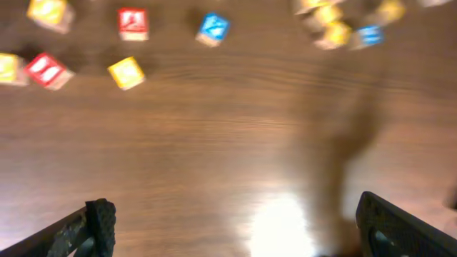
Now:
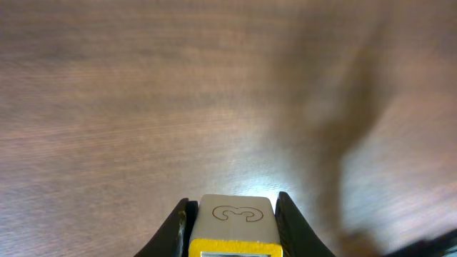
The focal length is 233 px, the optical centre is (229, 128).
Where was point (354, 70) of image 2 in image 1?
[359, 101]
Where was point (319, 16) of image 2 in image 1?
[337, 64]
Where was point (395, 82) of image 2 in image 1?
[390, 113]
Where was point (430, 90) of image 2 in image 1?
[420, 122]
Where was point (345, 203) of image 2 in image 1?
[347, 196]
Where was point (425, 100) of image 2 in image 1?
[415, 129]
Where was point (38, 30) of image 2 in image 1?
[179, 62]
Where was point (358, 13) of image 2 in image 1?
[364, 63]
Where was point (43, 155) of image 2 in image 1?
[170, 130]
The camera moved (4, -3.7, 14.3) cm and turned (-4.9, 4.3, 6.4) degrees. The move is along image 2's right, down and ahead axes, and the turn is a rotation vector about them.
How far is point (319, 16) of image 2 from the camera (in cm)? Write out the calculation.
Match in image 1: (337, 64)
Lens distortion: small
With the camera's turn undone = (337, 64) rotated by (4.9, -4.3, -6.4) degrees = (310, 34)
Disparity in y = 34 − 16 = 18 px
Pixels from centre = 34 − 128 = -94 px
Depth = (focal length × move down − pixels from centre × move ahead) ÷ disparity = (233 × (-3.7) − (-94) × 14.3) ÷ 18 = (-862.1 − (-1344.2)) ÷ 18 = 482.1 ÷ 18 = 26.8 cm
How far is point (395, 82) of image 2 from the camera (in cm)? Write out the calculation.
Match in image 1: (390, 113)
Lens distortion: small
With the camera's turn undone = (390, 113) rotated by (4.9, -4.3, -6.4) degrees = (364, 78)
Disparity in x = 364 − 395 = -31 px
Pixels from centre = 364 − 229 = 135 px
Depth = (focal length × move right − pixels from centre × move ahead) ÷ disparity = (233 × 4 − 135 × 14.3) ÷ (-31) = (932 − 1930.5) ÷ (-31) = -998.5 ÷ (-31) = 32.2 cm
